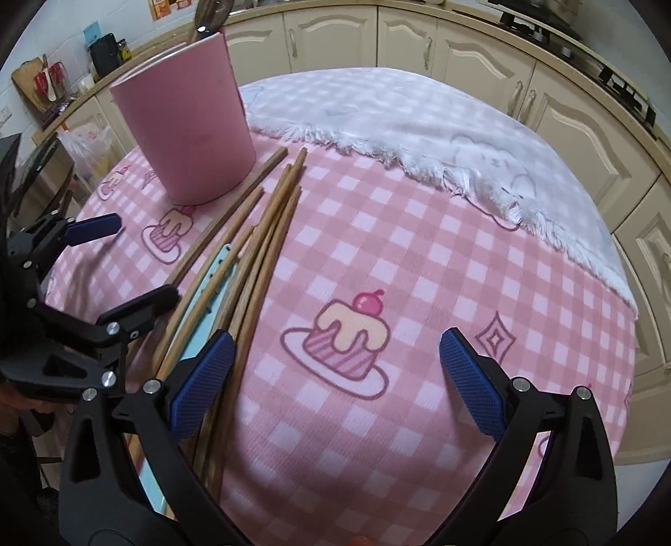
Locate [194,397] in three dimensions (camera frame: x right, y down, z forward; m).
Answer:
(-0.050, 0.048, 0.070)

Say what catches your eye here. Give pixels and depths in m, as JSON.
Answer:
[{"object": "white fringed cloth", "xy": [419, 125], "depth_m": 0.199}]

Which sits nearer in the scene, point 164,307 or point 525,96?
point 164,307

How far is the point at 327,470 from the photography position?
0.284ft

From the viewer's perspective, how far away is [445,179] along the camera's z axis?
16.7cm

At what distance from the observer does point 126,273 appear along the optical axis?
14.2 cm

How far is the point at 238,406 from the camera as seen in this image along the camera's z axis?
10.3 centimetres

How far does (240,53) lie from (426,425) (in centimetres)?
120.1

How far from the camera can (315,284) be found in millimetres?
134

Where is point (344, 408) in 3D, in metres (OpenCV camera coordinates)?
(0.003, 0.067, 0.102)

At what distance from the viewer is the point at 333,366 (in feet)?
0.37

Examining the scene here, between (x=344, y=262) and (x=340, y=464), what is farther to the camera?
(x=344, y=262)

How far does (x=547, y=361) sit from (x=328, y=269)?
0.451 feet

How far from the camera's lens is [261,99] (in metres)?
0.25

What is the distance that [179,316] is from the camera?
12.4 centimetres

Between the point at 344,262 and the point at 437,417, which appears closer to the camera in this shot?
the point at 437,417

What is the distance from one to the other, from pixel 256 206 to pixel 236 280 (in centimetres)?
5.7

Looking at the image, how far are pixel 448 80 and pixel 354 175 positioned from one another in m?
0.84
